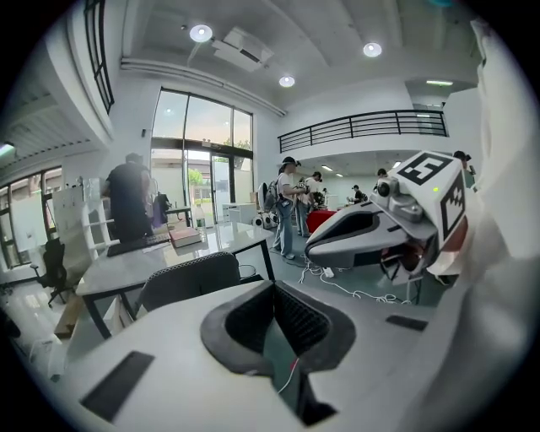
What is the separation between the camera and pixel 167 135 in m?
2.69

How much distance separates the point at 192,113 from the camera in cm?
302.6

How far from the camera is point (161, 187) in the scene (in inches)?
113.69

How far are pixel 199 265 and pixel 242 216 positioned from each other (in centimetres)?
312.0

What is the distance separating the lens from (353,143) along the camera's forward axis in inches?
135.08

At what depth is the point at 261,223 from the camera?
354.0cm

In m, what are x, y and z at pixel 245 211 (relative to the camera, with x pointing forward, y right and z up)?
(3.510, -0.754, 0.139)

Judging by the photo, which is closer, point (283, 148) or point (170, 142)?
point (170, 142)

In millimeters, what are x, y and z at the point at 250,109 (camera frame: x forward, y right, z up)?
(4212, -884, 4328)

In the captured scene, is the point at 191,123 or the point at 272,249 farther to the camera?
the point at 191,123

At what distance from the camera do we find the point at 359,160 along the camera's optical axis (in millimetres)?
4109

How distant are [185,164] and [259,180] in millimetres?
2734

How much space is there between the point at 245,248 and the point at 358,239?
0.70m

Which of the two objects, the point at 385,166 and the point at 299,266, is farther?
the point at 385,166

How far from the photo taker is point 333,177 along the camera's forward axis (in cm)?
628.3

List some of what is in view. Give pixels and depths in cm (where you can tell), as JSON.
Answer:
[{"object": "keyboard", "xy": [139, 245]}, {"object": "chair", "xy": [187, 278], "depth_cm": 34.6}, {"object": "grey table", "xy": [115, 270]}, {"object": "white cable", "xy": [354, 294]}, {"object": "reddish book", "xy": [186, 237], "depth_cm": 69.3}]

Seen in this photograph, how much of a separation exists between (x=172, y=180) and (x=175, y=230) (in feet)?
11.05

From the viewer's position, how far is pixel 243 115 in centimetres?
429.8
